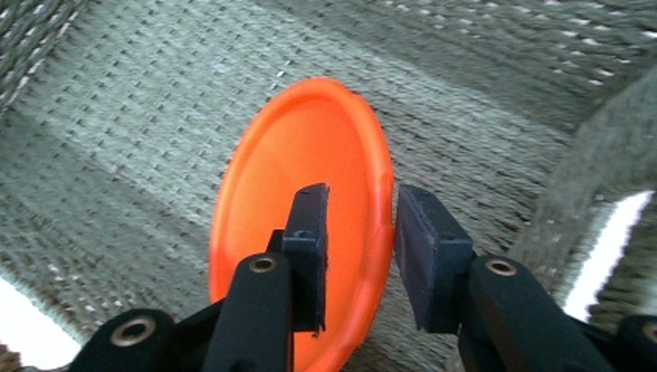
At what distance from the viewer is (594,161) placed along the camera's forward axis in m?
0.158

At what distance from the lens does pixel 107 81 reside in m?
0.265

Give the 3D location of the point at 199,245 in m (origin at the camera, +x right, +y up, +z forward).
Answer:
(-0.087, -0.040, 0.227)

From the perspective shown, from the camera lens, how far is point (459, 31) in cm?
21.6

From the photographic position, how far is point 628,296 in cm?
9.4

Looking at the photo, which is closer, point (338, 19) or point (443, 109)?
point (443, 109)

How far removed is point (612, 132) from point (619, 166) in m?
0.030

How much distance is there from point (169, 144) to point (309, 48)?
123 mm

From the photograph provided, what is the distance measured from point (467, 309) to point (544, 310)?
1.7 centimetres

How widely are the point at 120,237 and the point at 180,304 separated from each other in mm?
67

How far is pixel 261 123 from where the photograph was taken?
20.2 centimetres

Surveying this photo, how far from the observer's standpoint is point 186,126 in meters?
0.247

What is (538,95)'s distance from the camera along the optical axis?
0.690 feet

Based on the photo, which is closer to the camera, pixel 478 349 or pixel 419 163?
pixel 478 349

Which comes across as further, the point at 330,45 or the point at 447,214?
the point at 330,45

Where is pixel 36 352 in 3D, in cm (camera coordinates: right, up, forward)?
(-20.3, -11.6, 23.4)

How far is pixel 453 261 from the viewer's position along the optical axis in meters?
0.073

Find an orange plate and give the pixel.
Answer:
[347,211]
